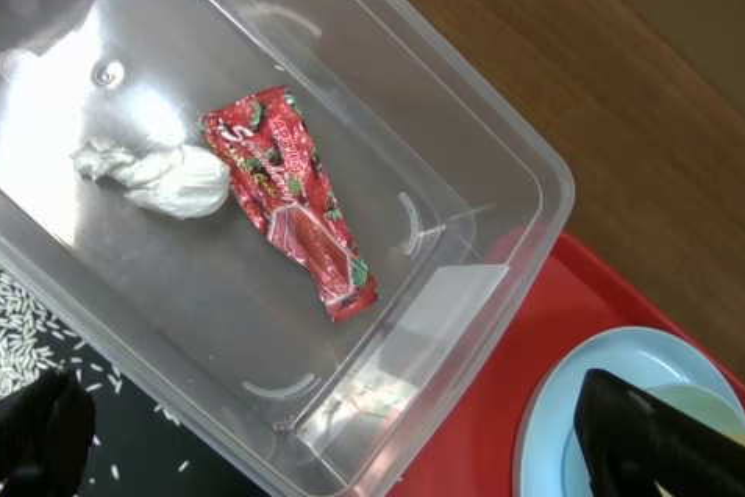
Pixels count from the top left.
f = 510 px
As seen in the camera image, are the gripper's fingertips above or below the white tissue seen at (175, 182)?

below

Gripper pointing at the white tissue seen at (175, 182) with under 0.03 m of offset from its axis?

no

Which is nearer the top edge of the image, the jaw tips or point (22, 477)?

the jaw tips

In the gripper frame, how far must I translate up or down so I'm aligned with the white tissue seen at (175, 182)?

down by 0.020 m

